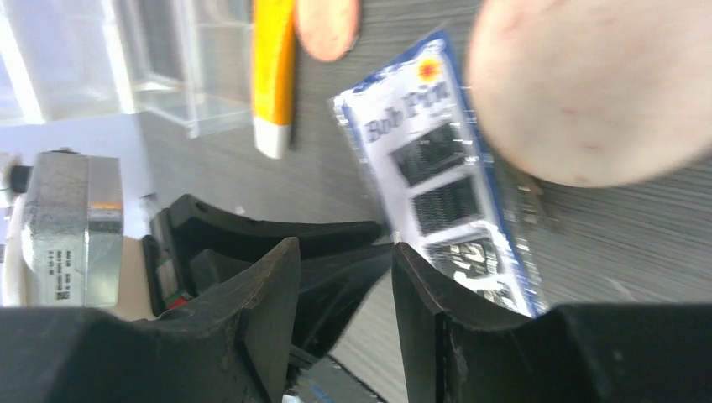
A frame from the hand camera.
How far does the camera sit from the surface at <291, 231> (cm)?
20.7 cm
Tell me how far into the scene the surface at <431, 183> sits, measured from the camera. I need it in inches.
7.7 in
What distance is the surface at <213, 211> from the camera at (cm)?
18.6 cm
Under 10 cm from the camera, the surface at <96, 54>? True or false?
false
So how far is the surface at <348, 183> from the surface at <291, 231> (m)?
0.060 m
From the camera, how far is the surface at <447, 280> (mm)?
101 mm
